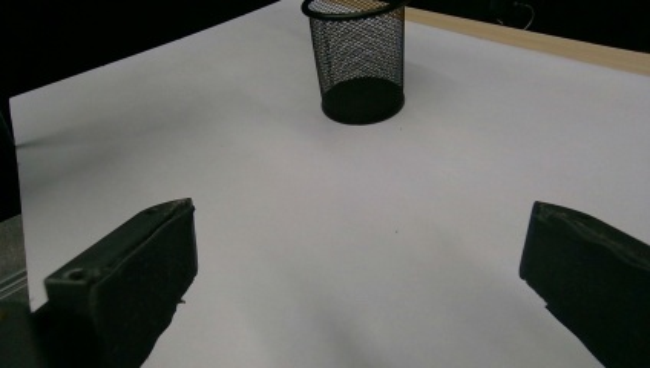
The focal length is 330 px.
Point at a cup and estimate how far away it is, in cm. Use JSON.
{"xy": [356, 62], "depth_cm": 26.9}
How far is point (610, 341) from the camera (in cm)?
6.3
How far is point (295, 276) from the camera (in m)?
0.206
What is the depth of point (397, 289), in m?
0.190
